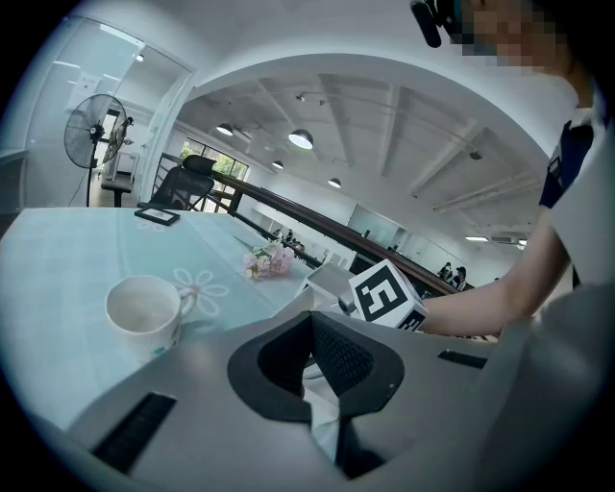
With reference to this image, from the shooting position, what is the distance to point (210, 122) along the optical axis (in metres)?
3.488

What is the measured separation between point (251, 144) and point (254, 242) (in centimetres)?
610.1

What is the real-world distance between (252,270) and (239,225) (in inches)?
18.34

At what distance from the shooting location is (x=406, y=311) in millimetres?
115

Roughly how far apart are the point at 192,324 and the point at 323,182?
6.477 m

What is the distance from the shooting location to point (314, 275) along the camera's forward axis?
0.440 metres

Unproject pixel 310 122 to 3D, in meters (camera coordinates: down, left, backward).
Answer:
(-3.702, -0.099, -3.719)

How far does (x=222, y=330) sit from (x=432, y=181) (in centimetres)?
554.9

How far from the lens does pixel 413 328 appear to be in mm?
131

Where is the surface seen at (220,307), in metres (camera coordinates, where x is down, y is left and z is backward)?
(0.141, 0.186, -0.267)

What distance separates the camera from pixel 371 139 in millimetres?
3525

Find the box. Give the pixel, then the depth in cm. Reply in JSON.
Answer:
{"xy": [328, 281], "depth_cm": 44.8}

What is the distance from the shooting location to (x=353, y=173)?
545.6cm

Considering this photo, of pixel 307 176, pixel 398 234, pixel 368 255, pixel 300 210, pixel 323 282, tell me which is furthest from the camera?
pixel 307 176

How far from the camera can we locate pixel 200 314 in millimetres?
226

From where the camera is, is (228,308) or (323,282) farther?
(323,282)

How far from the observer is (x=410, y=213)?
5.008 meters

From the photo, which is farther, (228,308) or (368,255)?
(368,255)
